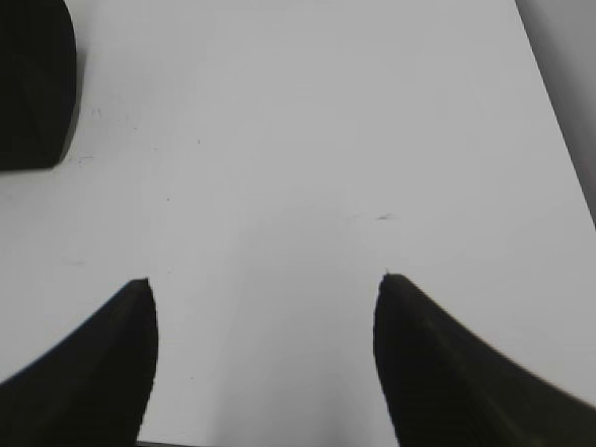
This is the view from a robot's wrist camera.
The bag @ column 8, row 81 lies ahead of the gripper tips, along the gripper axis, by 9 in.
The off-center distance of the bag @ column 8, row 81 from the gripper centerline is 7 in left.
